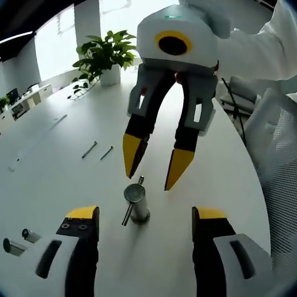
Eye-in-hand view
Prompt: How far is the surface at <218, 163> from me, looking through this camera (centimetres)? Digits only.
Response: 21.7

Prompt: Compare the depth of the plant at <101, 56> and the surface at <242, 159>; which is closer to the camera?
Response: surface at <242, 159>

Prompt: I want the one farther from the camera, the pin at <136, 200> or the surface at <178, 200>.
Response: surface at <178, 200>

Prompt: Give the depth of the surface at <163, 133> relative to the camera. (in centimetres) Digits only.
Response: 29.3

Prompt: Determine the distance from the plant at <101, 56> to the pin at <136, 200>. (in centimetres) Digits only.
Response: 75.3

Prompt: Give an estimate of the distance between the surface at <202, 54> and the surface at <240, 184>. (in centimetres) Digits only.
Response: 20.3

